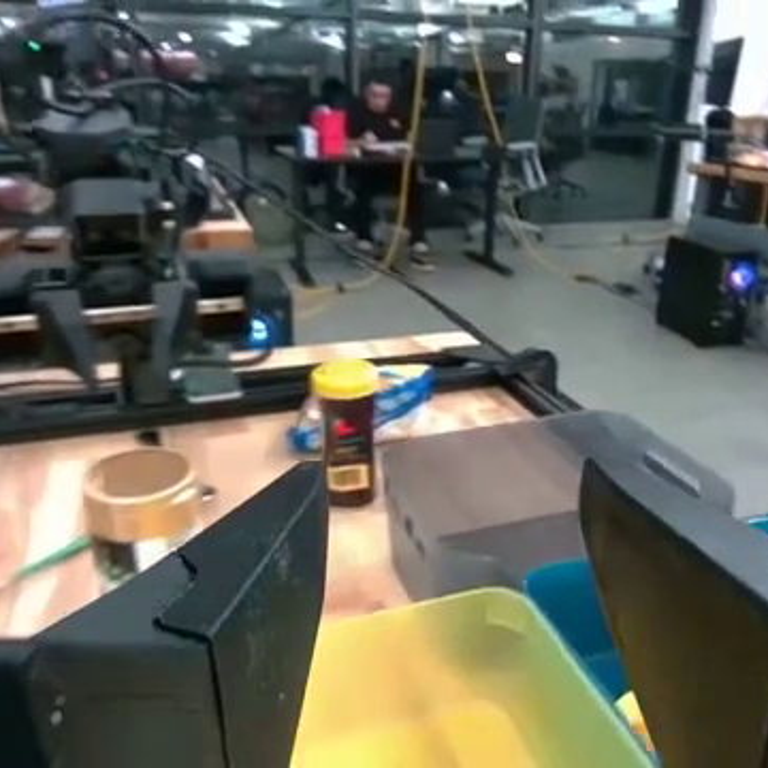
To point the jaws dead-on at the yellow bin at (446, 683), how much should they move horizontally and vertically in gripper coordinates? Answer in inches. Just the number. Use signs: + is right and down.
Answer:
(0.4, 8.6)
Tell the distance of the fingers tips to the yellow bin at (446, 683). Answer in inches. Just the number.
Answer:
11.3
